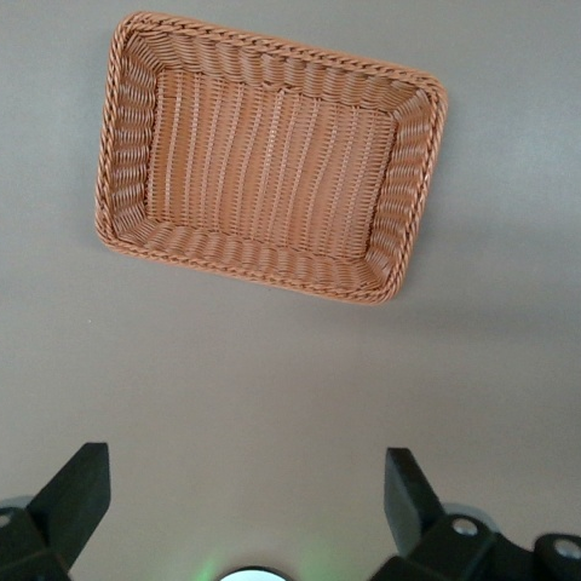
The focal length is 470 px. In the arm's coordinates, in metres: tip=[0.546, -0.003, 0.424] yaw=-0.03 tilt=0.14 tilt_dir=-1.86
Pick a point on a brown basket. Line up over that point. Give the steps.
Brown basket: at (266, 160)
Going straight down, the gripper lands at: (279, 279)
Offset right in the image ≈ -0.014 m
Offset up in the image ≈ 0.131 m
Image right, in the arm's axes = (cos(yaw), sin(yaw)) = (cos(-0.03), sin(-0.03)) = (1.000, -0.030)
Image up, in the arm's axes = (-sin(yaw), cos(yaw)) = (0.030, 1.000)
Move = offset right × image right + offset up × image up = -0.014 × (1.000, -0.030) + 0.131 × (0.030, 1.000) = (-0.010, 0.131) m
Goal = tip + move = (0.546, -0.003) + (-0.010, 0.131) = (0.536, 0.128) m
Length of the move = √((-0.010)² + 0.131²) = 0.131 m
Lined up before the move (within 0.02 m)? 0.131 ≥ 0.02, so no
